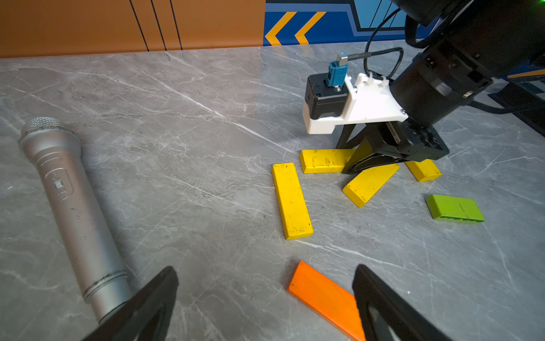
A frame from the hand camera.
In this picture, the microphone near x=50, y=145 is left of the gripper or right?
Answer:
Aligning the TCP with the microphone near x=50, y=145 requires a shift to the left.
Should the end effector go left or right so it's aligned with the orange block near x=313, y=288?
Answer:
With the gripper as reference, the orange block near x=313, y=288 sits to the right.
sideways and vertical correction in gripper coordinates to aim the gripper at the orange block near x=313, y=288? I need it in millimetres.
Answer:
Aligning the claw with the orange block near x=313, y=288 in the gripper frame takes 44 mm right and 91 mm down.
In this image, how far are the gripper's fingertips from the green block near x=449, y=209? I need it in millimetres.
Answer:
Distance from the claw tips to the green block near x=449, y=209 is estimated at 280 mm.
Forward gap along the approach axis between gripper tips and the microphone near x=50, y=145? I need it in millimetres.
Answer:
Only counting the approach direction, the microphone near x=50, y=145 is forward of the fingertip plane by 134 mm.
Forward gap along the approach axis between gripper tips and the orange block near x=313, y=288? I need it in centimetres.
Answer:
Only counting the approach direction, the orange block near x=313, y=288 is forward of the fingertip plane by 5.1 cm.
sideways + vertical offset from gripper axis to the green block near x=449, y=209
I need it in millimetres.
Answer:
To center the green block near x=449, y=209 on the tool axis, the gripper moves 236 mm right and 69 mm down.
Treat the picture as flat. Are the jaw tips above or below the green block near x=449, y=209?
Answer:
In the picture, the jaw tips are below the green block near x=449, y=209.
